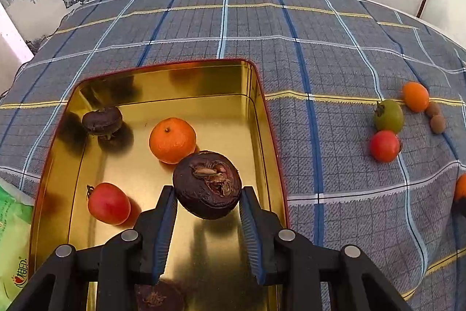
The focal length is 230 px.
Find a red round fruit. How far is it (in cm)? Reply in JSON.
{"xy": [384, 146], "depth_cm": 15.8}
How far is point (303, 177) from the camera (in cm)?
17.7
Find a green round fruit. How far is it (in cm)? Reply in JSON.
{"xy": [388, 115], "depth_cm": 16.8}
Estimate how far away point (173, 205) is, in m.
0.109
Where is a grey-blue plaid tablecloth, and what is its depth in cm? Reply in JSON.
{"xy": [338, 62], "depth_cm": 24.9}
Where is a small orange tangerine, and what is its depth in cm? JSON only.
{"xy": [171, 140], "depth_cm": 17.4}
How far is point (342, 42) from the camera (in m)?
0.273
